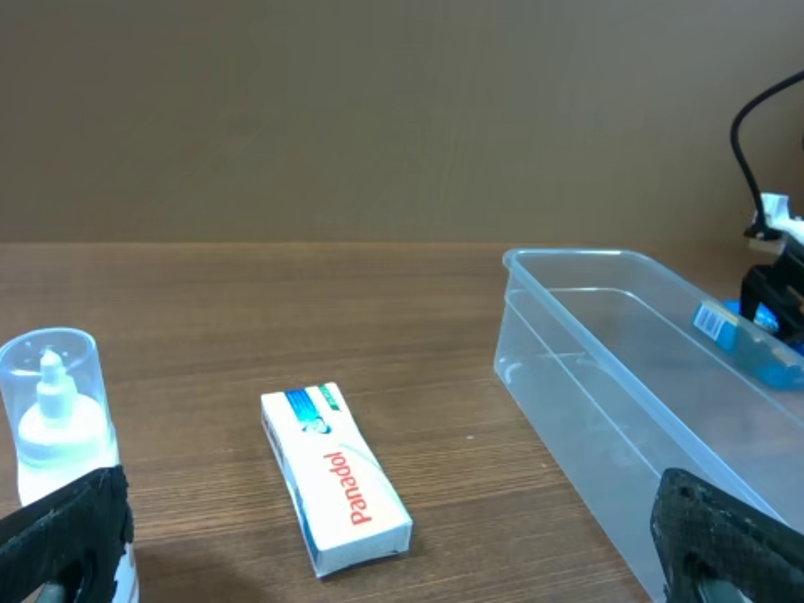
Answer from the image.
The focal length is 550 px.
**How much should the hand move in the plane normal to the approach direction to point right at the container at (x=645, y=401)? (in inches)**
right: 4.9, down: 3.6

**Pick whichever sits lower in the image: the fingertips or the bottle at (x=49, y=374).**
the fingertips

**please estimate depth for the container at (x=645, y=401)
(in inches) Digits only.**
10.6

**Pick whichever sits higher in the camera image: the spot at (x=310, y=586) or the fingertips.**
the fingertips

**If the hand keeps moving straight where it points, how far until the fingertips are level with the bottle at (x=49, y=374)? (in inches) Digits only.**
3.2

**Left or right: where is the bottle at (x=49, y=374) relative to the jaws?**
left

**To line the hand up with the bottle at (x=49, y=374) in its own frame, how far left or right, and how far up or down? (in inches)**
left: 4.6, down: 1.2

